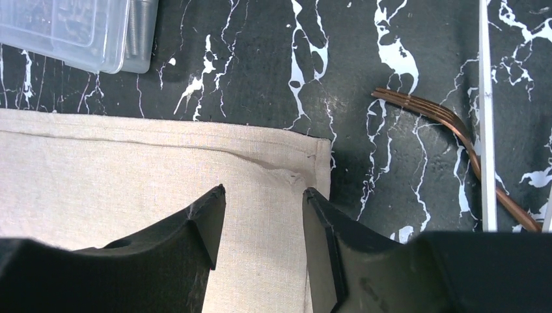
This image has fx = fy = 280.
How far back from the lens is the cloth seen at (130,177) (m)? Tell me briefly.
The camera sees the cloth seen at (130,177) at a depth of 0.240 m.
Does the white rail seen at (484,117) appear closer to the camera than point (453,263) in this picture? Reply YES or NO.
NO.
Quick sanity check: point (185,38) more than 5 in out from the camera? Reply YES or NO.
YES.
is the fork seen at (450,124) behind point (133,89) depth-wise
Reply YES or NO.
NO.
